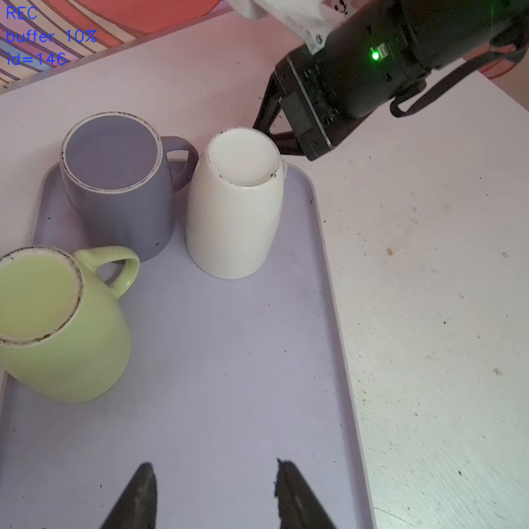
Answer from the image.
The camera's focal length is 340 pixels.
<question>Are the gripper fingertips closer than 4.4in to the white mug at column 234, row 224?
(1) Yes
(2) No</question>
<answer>(2)</answer>
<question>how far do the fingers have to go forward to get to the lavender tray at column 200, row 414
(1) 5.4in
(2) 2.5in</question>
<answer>(1)</answer>
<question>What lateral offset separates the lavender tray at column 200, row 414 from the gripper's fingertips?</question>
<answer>Left: 0.4in</answer>
